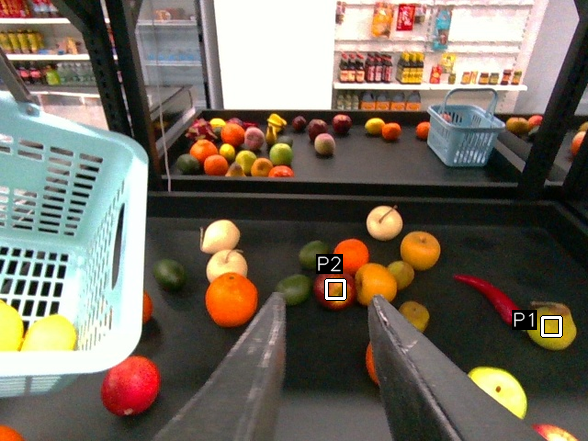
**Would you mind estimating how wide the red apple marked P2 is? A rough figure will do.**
about 80 millimetres

